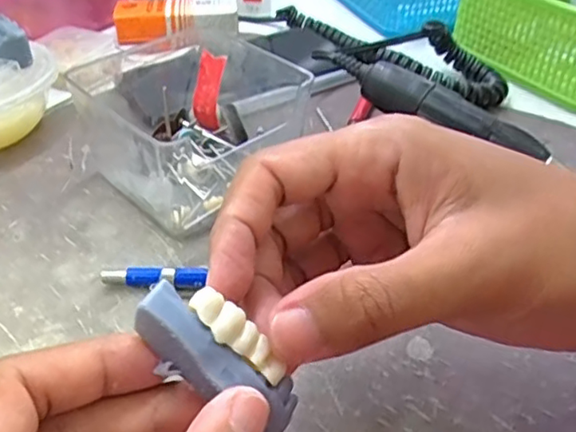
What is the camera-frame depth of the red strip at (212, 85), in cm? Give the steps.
Edge pixels: (212, 53), (203, 128)
Physical size across the view ~ 4.3 cm
Size in the image = sqrt((212 - 203)**2 + (128 - 53)**2) = 76 px
Focal length ~ 610 px
Distance = focal length * physical size / size in the image = 610 * 4.3 / 76 = 34.5 cm
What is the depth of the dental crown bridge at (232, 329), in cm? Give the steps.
Edge pixels: (198, 290), (278, 383)
Physical size across the view ~ 3.2 cm
Size in the image = sqrt((278 - 198)**2 + (383 - 290)**2) = 123 px
Distance = focal length * physical size / size in the image = 610 * 3.2 / 123 = 15.9 cm
